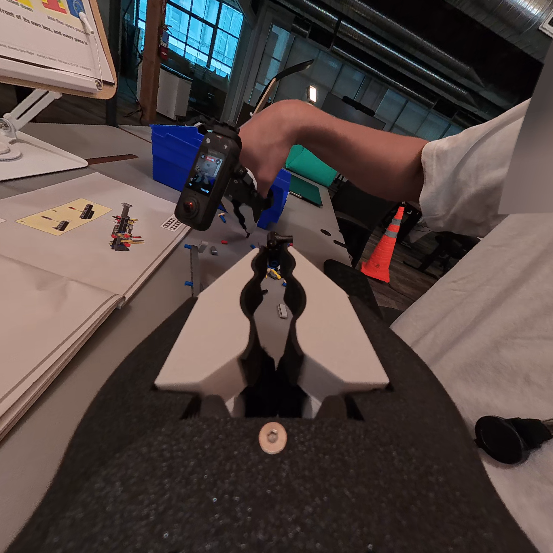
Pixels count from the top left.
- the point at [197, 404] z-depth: 6cm
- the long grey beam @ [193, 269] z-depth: 28cm
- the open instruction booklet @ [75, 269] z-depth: 24cm
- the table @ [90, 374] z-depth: 18cm
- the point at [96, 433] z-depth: 5cm
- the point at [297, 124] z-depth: 31cm
